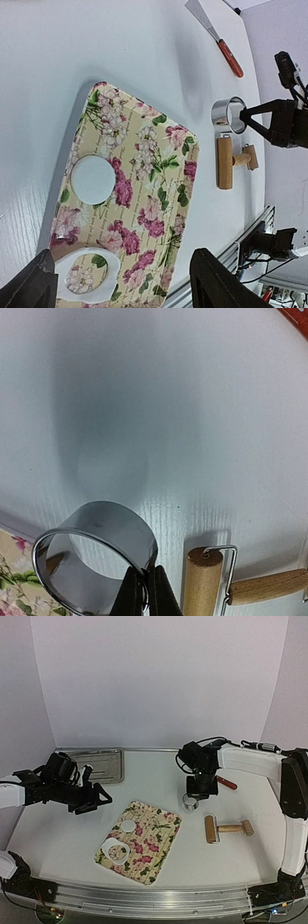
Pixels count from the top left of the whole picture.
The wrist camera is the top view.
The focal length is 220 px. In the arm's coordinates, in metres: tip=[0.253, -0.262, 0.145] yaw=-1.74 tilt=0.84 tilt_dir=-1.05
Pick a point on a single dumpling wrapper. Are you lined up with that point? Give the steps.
Single dumpling wrapper: pixel (92, 180)
Going straight down, the gripper lands at: (34, 207)
Error right in the picture ≈ 0.066 m
Error up in the picture ≈ 0.025 m
Picture right, in the arm's axes = (cos(yaw), sin(yaw)) = (cos(-1.74), sin(-1.74)) = (-0.168, -0.986)
Picture up, in the arm's axes = (-sin(yaw), cos(yaw)) = (0.986, -0.168)
Move = error right × picture right + error up × picture up = 0.066 × (-0.168, -0.986) + 0.025 × (0.986, -0.168) = (0.014, -0.069) m
New position = tip + move = (0.253, -0.262) + (0.014, -0.069) = (0.267, -0.331) m
Distance to move = √(0.014² + (-0.069)²) = 0.070 m
Lined up (within 0.02 m)? 0.070 ≥ 0.02, so no
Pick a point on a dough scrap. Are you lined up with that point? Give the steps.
Dough scrap: pixel (84, 282)
Going straight down, the gripper lands at: (34, 207)
Error right in the picture ≈ 0.051 m
Error up in the picture ≈ -0.101 m
Picture right, in the arm's axes = (cos(yaw), sin(yaw)) = (cos(-1.74), sin(-1.74)) = (-0.168, -0.986)
Picture up, in the arm's axes = (-sin(yaw), cos(yaw)) = (0.986, -0.168)
Move = error right × picture right + error up × picture up = 0.051 × (-0.168, -0.986) + (-0.101) × (0.986, -0.168) = (-0.108, -0.033) m
New position = tip + move = (0.253, -0.262) + (-0.108, -0.033) = (0.145, -0.295) m
Distance to move = √((-0.108)² + (-0.033)²) = 0.113 m
Lined up (within 0.02 m)? 0.113 ≥ 0.02, so no
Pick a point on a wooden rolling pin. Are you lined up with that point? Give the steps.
Wooden rolling pin: pixel (228, 160)
Going straight down, the gripper lands at: (34, 207)
Error right in the picture ≈ 0.353 m
Error up in the picture ≈ 0.045 m
Picture right, in the arm's axes = (cos(yaw), sin(yaw)) = (cos(-1.74), sin(-1.74)) = (-0.168, -0.986)
Picture up, in the arm's axes = (-sin(yaw), cos(yaw)) = (0.986, -0.168)
Move = error right × picture right + error up × picture up = 0.353 × (-0.168, -0.986) + 0.045 × (0.986, -0.168) = (-0.015, -0.356) m
New position = tip + move = (0.253, -0.262) + (-0.015, -0.356) = (0.238, -0.618) m
Distance to move = √((-0.015)² + (-0.356)²) = 0.356 m
Lined up (within 0.02 m)? 0.356 ≥ 0.02, so no
